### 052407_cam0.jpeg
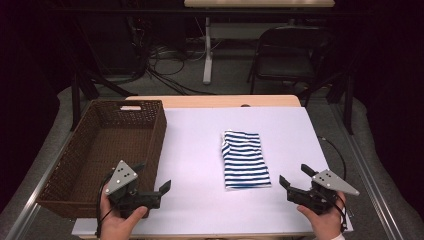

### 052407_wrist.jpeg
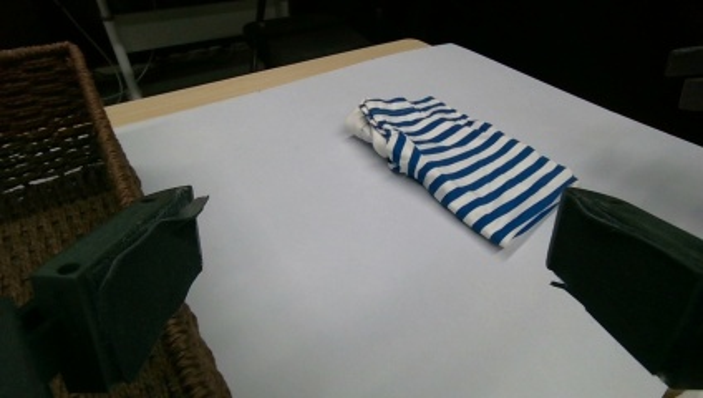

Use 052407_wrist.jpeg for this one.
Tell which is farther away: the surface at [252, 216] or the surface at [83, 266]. The surface at [252, 216]
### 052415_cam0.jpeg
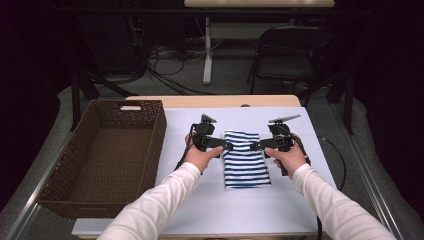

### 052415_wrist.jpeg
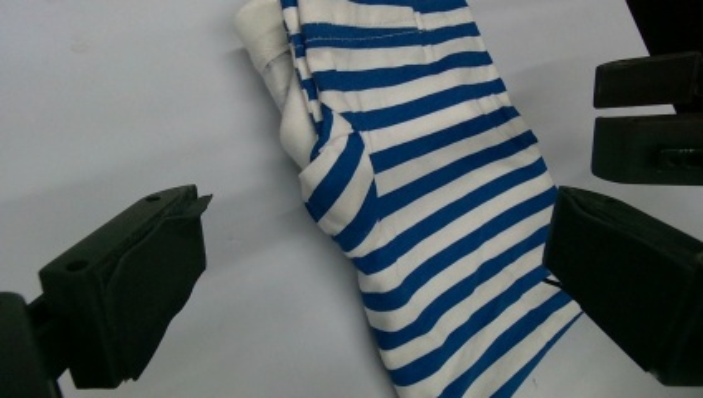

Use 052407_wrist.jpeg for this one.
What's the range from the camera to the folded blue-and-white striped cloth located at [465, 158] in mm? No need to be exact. 380 millimeters
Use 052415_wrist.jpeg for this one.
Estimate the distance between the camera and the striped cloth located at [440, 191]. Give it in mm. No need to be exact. 178 millimeters
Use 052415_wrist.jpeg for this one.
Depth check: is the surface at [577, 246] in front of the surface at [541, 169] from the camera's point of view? Yep
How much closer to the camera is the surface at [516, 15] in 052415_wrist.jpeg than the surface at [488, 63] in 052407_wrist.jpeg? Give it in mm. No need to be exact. 357 millimeters
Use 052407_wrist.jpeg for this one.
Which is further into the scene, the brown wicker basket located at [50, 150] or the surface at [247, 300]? The brown wicker basket located at [50, 150]
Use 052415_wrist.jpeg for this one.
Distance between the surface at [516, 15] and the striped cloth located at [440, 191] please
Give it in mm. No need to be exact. 169 millimeters
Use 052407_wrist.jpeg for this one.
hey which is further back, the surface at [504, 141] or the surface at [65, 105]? The surface at [504, 141]
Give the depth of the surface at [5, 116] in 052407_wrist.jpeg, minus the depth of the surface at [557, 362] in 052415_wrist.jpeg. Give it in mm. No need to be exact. 74 millimeters
